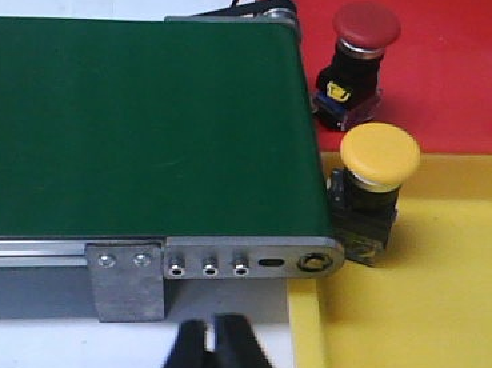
The real width of the yellow cap is roughly 35 mm.
The physical width of the red button comes out to 37 mm.
Weighing the red button against the yellow cap for camera distance, the nearer is the yellow cap.
From the viewpoint of this photo, the yellow tray is 328 mm away.
